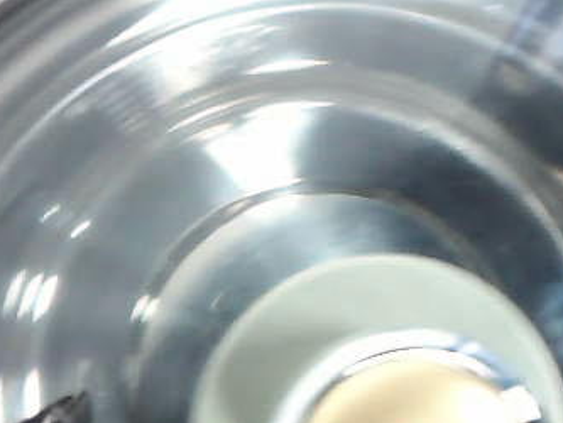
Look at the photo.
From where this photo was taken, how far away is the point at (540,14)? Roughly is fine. Depth: 7 in.
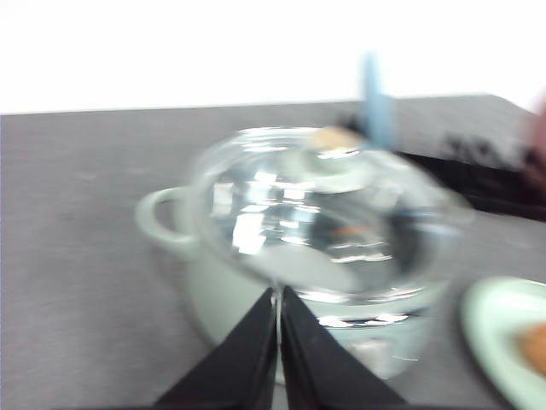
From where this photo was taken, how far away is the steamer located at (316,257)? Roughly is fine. Depth: 16 in.
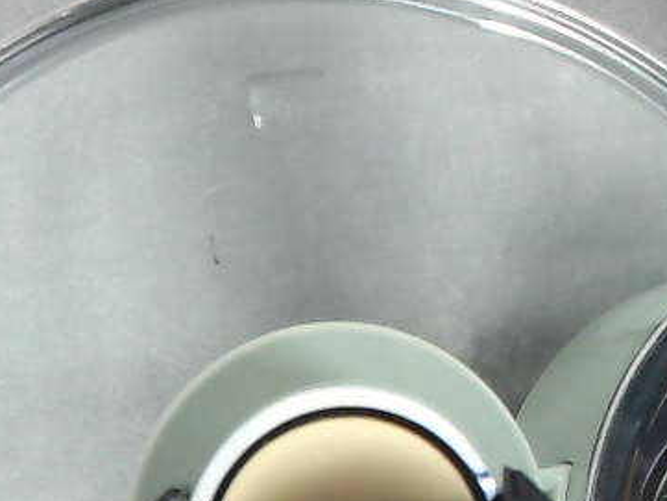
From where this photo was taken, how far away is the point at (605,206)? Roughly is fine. Depth: 17 in.
